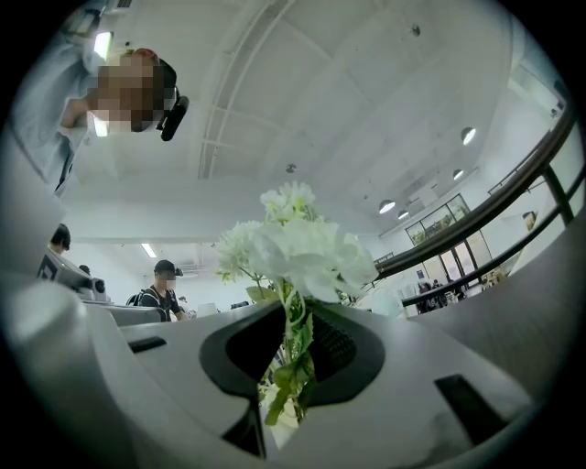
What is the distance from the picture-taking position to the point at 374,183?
14.228 ft

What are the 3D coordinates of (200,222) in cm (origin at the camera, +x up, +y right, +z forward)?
(15.5, -153.9, 203.6)

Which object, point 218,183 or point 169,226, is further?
point 218,183

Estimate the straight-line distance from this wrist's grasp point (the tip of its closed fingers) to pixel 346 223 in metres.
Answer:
4.953

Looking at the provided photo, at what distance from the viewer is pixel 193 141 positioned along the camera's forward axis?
166.5 cm

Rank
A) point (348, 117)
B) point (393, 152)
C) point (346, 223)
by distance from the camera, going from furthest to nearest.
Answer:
point (346, 223) → point (393, 152) → point (348, 117)

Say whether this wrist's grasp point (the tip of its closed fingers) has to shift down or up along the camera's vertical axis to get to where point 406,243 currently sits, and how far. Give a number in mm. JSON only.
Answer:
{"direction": "down", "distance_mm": 529}

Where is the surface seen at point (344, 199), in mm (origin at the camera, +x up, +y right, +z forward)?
(1169, 1836, 4764)

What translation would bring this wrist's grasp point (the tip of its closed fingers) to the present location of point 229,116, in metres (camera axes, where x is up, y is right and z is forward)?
(1.896, -1.030, 1.615)

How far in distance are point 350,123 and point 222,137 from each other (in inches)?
102.47

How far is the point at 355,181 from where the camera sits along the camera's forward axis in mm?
4112

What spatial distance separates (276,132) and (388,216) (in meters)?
6.156

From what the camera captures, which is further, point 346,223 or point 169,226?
point 346,223

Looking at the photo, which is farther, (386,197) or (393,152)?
(386,197)

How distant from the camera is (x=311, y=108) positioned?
6.669 ft

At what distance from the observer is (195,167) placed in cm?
205.2

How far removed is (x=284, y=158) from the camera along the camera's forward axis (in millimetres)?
2847

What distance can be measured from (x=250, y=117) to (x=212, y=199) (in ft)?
5.168

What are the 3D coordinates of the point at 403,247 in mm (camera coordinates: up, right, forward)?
(-809, 5424, 5793)

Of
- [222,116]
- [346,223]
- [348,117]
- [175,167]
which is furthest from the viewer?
[346,223]

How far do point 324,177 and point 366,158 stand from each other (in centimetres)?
133.6

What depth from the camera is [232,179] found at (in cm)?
268.3

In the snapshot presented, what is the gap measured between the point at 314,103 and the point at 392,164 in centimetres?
330.3

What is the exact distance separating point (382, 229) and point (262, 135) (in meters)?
6.572

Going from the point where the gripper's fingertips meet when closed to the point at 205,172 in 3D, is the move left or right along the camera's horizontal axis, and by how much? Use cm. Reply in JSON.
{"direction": "left", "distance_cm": 165.9}

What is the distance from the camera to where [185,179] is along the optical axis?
82.60 inches

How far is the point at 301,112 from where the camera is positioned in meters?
2.057
